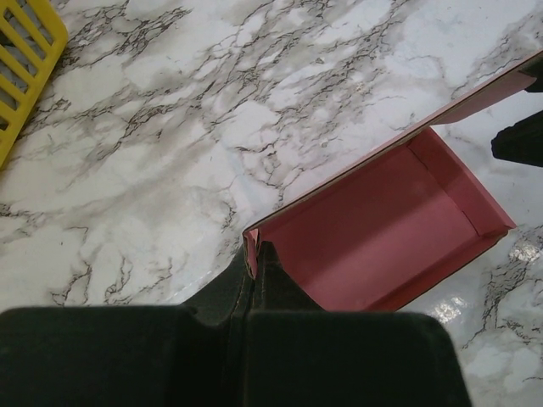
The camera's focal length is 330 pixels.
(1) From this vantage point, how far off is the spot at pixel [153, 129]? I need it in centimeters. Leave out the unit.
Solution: 24.5
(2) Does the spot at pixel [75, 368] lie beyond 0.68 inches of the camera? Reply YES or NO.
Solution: YES
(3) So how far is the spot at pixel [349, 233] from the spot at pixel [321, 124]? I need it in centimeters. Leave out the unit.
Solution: 8.2
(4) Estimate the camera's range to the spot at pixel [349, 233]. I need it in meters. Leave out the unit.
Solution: 0.209
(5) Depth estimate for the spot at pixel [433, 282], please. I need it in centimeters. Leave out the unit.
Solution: 19.6
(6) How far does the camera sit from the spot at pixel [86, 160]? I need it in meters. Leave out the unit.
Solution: 0.241
